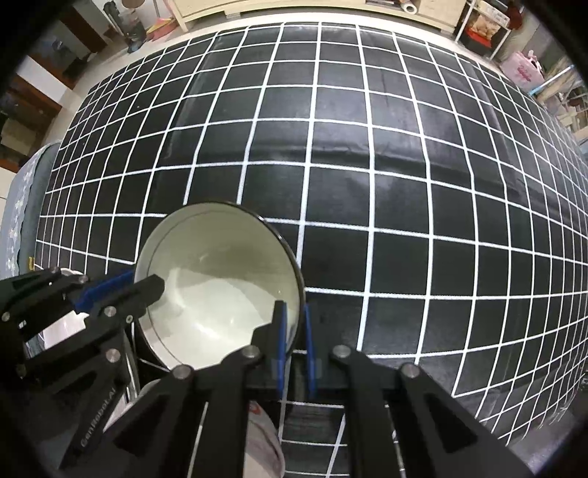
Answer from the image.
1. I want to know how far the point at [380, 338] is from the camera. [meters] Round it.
That's 0.17 meters.
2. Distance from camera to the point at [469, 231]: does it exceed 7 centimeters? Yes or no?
Yes.
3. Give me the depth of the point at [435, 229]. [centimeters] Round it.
It's roughly 18 centimeters from the lens.
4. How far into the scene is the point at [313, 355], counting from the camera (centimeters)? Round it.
8 centimeters or so.
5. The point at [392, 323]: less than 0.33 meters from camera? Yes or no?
Yes.
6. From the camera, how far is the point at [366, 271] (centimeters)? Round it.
Estimated at 18 centimeters.
